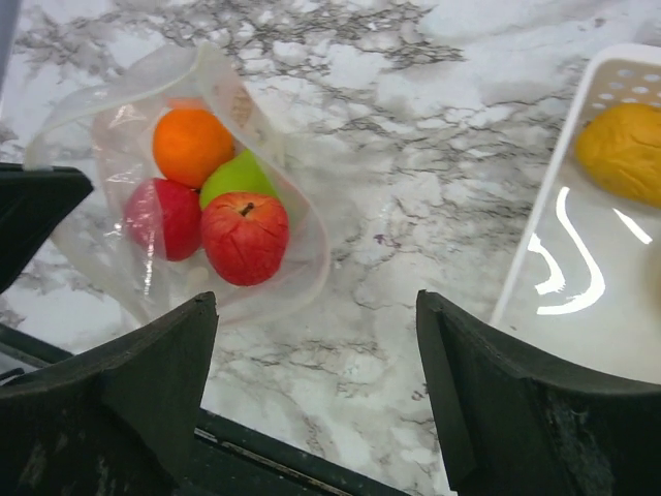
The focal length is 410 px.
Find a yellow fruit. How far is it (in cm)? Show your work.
Pixel: (618, 147)
Opposite edges: (618, 105), (618, 194)
Apparent size = 194 - 105 = 89 px
Physical size ≈ 5.9 cm
Distance from the camera = focal length * physical size / apparent size = 410 * 5.9 / 89 = 27.2 cm
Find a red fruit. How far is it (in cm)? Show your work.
Pixel: (244, 224)
Opposite edges: (245, 192), (245, 285)
Apparent size = 285 - 192 = 93 px
Physical size ≈ 6.7 cm
Distance from the camera = focal length * physical size / apparent size = 410 * 6.7 / 93 = 29.5 cm
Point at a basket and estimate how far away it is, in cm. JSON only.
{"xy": [581, 295], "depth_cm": 31.2}
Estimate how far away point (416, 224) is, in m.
0.354
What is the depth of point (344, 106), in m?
0.377
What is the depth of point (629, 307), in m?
0.302
